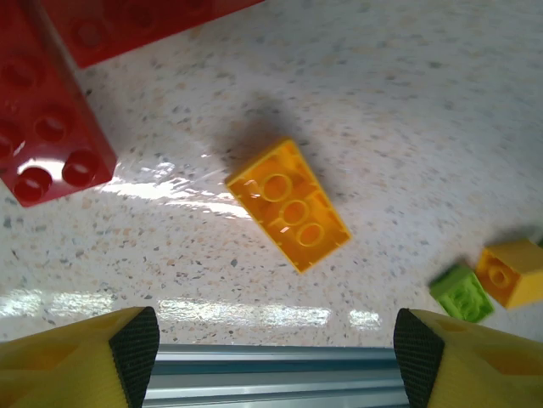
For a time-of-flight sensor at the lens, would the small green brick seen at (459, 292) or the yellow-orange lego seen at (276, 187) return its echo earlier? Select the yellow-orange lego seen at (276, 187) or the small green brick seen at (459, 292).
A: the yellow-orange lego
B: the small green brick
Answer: A: the yellow-orange lego
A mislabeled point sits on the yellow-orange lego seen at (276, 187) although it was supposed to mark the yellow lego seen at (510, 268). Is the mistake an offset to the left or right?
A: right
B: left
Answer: B: left
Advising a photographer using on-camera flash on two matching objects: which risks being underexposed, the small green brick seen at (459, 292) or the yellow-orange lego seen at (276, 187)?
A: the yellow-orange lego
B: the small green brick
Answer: B: the small green brick
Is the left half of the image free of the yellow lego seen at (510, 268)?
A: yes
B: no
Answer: A: yes
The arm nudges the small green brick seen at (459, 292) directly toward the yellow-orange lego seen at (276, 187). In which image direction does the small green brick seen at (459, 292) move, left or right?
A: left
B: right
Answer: A: left
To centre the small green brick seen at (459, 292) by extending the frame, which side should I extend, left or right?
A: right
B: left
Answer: A: right
